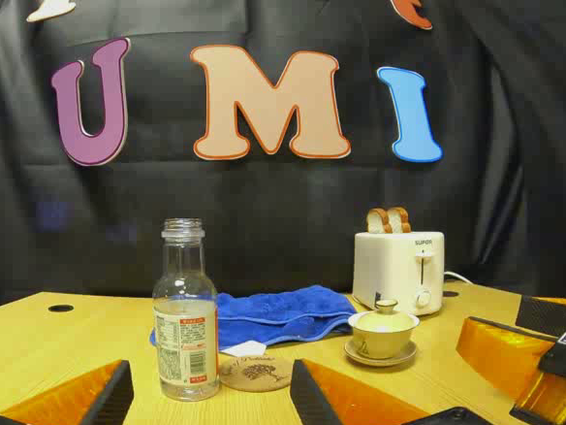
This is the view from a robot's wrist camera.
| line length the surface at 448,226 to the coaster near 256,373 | 25 inches |
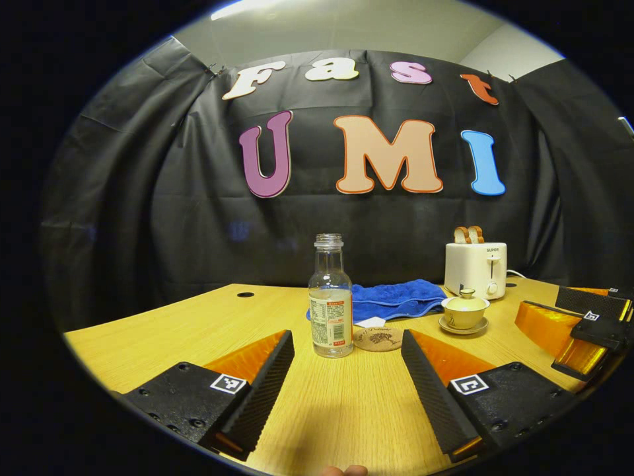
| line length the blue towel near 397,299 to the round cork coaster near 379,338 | 7 inches |
